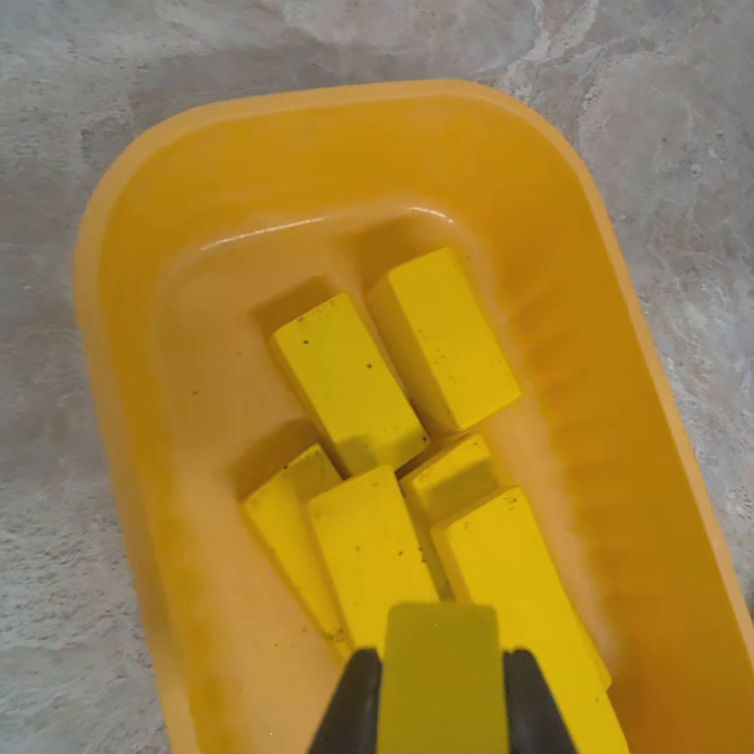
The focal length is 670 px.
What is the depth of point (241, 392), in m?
0.224
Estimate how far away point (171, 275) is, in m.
0.224
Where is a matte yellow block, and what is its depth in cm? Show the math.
Position in the image: (438, 746)
Endpoints: (379, 731), (507, 733)
Apparent span = √((507 − 379)² + (733 − 731)²) = 128 px
Real span ≈ 1.3 cm
Depth = focal length × real span ÷ apparent span = 670 × 1.3 ÷ 128 = 6.8 cm
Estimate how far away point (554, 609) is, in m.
0.204
